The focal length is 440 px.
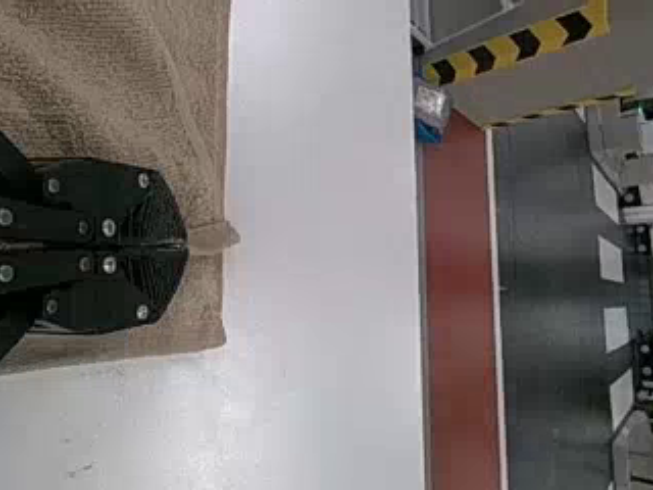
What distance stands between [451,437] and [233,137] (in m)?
2.353

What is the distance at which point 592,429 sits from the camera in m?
4.507

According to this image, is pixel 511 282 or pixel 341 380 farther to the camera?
pixel 511 282

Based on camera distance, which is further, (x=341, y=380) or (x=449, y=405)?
(x=449, y=405)

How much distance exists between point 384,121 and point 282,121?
0.396ft

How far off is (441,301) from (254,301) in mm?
2114

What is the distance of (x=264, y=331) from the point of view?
262 mm

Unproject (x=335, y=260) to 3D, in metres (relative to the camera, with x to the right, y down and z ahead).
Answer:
(0.007, 0.011, 0.314)

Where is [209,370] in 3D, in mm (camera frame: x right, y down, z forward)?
(-61, 66, 233)

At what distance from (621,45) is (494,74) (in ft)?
1.667

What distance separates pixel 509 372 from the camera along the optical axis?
2.856 metres

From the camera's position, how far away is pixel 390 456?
13.49 inches

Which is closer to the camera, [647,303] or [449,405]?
[449,405]

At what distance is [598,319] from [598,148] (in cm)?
219.1

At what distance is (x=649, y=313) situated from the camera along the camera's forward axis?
915.7 cm

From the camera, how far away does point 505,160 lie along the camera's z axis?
10.354ft

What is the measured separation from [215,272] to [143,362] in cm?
5.7

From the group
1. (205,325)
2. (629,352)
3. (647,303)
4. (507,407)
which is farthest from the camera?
(647,303)

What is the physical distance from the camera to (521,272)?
3.212 m

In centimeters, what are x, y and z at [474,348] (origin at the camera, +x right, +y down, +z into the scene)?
(84.5, 58.9, 251.2)

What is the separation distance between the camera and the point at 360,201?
0.339 m

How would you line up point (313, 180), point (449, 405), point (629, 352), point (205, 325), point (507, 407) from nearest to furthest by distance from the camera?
point (205, 325) → point (313, 180) → point (449, 405) → point (507, 407) → point (629, 352)

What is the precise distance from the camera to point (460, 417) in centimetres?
232.3
